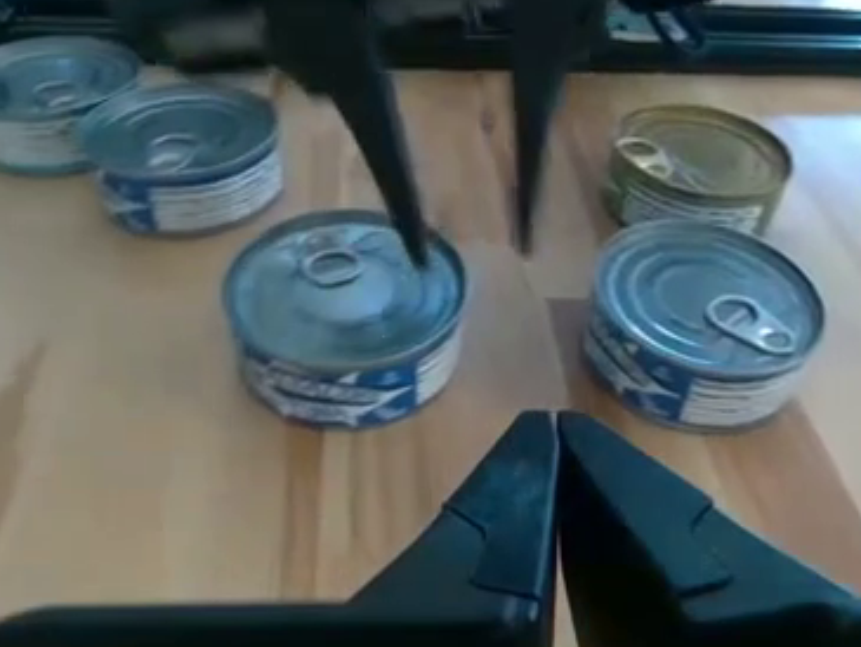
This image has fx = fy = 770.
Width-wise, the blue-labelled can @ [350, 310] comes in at 7.7 centimetres.
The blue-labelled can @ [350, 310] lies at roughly 26.1 centimetres from the camera.
